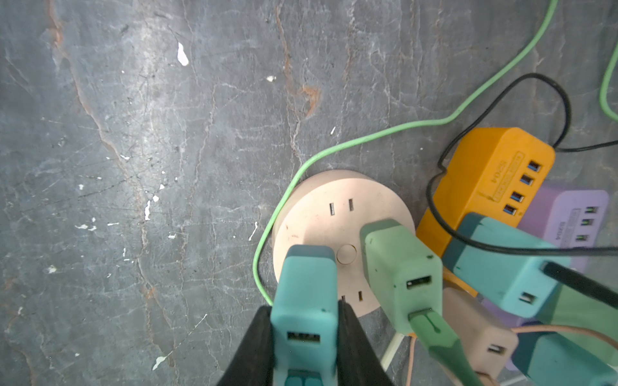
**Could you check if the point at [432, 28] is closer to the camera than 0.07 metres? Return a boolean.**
false

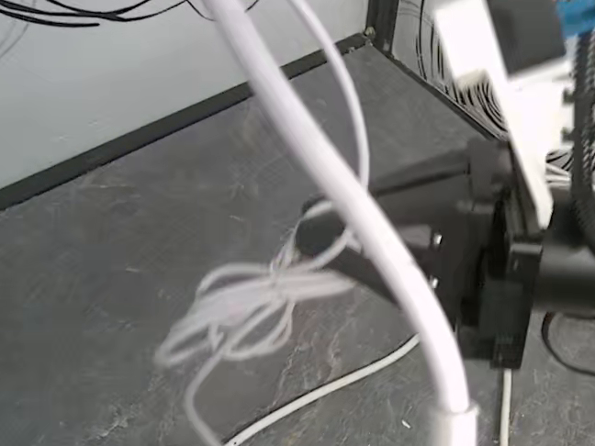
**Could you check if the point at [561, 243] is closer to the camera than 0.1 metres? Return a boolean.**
false

